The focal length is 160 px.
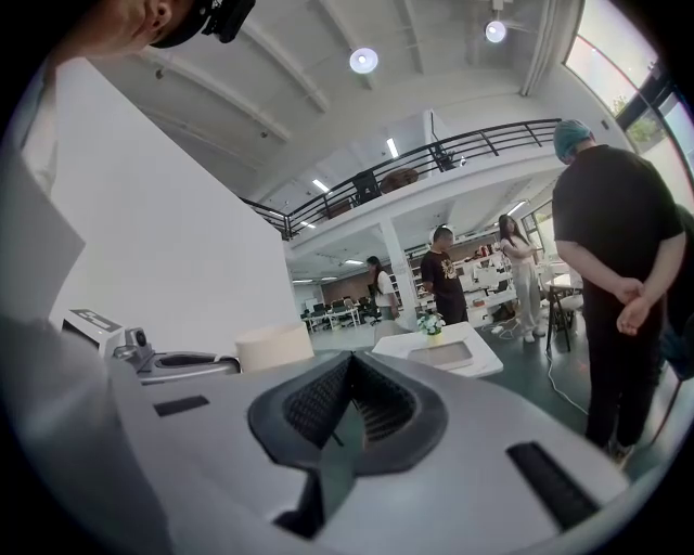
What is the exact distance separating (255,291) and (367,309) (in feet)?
18.280

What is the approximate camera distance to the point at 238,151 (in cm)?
372.6

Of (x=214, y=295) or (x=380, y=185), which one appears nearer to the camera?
(x=214, y=295)

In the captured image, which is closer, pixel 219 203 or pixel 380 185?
pixel 219 203

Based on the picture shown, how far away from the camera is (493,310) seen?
2562 millimetres

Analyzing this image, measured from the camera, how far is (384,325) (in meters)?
1.690

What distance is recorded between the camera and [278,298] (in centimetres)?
154.2

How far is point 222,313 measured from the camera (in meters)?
0.980

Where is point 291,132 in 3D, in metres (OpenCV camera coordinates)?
(-1.803, -4.421, 3.954)

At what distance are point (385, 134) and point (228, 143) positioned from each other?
4893 mm

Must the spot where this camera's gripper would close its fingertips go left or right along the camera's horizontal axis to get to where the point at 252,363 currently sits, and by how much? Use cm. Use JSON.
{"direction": "left", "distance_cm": 9.1}

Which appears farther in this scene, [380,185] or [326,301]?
[326,301]

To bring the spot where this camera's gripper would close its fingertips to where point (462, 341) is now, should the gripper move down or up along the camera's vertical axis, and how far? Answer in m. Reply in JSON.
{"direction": "down", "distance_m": 0.308}

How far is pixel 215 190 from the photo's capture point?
3.679 ft

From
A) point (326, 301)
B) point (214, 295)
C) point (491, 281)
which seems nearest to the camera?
point (214, 295)

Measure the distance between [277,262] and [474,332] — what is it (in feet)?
5.982

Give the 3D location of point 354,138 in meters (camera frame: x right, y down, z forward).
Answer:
(0.113, -3.645, 3.592)

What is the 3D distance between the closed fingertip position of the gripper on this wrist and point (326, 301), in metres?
7.121

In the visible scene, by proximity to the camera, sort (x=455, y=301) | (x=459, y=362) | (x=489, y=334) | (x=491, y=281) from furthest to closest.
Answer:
1. (x=491, y=281)
2. (x=489, y=334)
3. (x=455, y=301)
4. (x=459, y=362)

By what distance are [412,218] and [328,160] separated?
12.728 ft

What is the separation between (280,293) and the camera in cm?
158.4

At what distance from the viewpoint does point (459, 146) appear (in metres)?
2.548

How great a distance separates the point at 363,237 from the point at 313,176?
3554 mm

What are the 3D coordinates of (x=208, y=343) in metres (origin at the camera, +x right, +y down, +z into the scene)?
(-0.904, 0.430, 0.821)

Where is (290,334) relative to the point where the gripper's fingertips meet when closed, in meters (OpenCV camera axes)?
(-0.054, 0.007, 0.051)

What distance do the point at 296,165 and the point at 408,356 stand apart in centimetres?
542.2

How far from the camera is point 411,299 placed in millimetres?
2863
